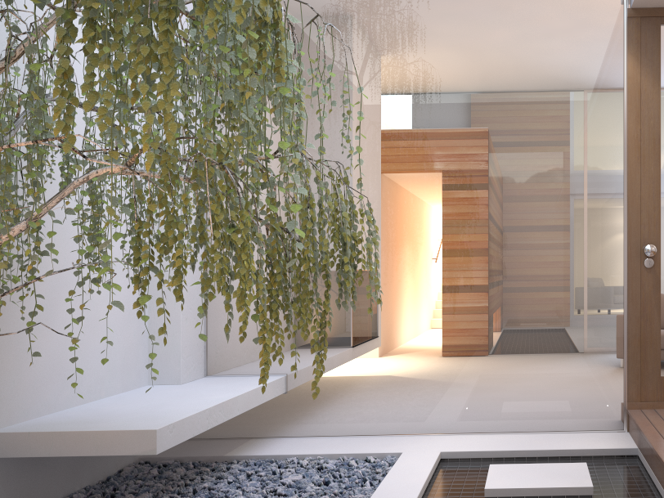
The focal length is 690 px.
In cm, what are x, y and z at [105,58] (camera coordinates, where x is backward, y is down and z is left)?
(-159, -38, 44)

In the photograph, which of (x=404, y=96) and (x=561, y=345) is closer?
(x=561, y=345)

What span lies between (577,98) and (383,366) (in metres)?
2.02

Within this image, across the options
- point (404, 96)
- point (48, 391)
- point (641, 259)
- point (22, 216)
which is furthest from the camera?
point (404, 96)

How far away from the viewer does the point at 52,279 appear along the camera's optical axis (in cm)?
364

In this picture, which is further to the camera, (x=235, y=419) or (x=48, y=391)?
(x=235, y=419)

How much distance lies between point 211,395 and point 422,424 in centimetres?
123

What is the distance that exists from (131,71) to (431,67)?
116 inches

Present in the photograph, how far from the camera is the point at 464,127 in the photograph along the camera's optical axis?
420 cm

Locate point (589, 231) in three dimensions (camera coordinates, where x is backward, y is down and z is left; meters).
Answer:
(-3.96, -0.12, -1.53)

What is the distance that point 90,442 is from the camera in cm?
313

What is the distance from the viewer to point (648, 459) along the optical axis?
3.16m

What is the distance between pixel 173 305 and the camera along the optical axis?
434 cm

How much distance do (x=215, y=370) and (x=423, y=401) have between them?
4.25ft

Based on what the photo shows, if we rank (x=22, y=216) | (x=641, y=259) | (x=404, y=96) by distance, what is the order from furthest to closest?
(x=404, y=96) → (x=641, y=259) → (x=22, y=216)

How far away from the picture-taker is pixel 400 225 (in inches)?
169

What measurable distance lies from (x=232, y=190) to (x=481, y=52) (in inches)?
107

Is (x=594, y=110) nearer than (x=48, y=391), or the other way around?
(x=48, y=391)

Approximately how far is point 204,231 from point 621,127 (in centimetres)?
289

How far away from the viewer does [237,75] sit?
1939 millimetres

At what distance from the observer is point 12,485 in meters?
3.37

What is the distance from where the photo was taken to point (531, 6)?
13.5 feet

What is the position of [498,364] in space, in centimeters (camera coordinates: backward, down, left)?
(-409, 70, -100)
